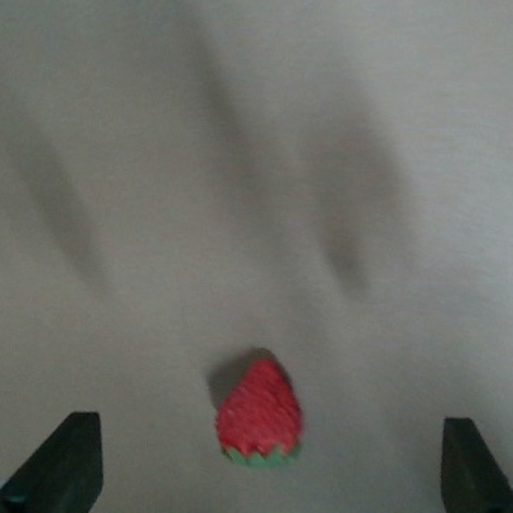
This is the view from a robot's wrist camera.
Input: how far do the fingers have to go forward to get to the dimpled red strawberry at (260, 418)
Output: around 3.3 centimeters
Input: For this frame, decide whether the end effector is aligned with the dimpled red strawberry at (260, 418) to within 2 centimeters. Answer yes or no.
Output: yes
